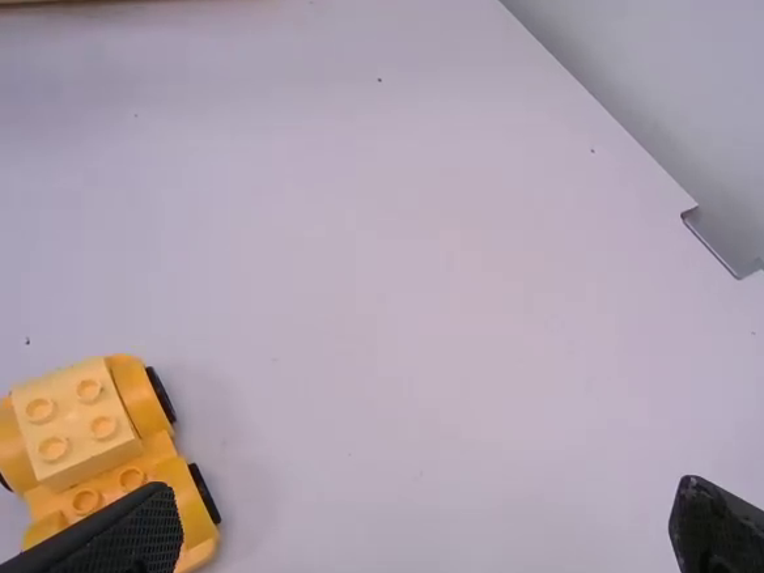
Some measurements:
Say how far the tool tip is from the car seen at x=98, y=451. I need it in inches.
about 5.6 inches
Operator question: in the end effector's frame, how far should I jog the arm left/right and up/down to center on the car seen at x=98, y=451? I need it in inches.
4.5 inches to the left; 1.9 inches down
